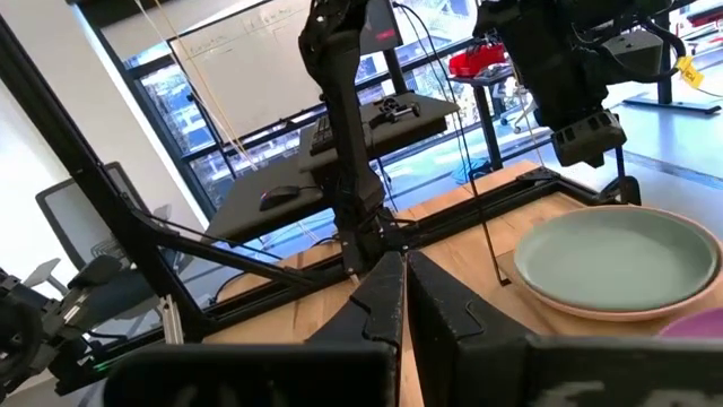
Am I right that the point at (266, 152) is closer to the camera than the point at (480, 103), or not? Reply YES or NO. NO
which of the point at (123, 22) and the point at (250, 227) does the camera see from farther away point at (123, 22)
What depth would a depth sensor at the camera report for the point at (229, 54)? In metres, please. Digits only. 2.74
